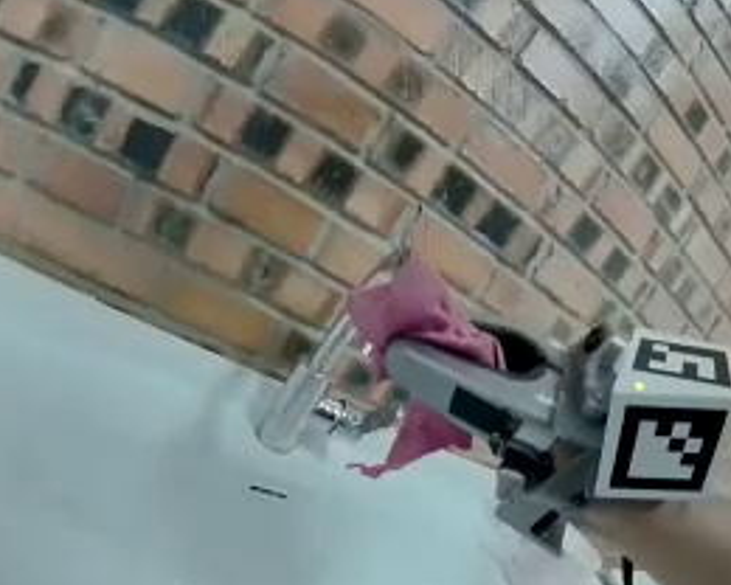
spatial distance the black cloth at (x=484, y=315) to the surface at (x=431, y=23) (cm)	Not visible.
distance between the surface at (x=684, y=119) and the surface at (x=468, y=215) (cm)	34.6
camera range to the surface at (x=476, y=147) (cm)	45.8
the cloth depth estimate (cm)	24.1
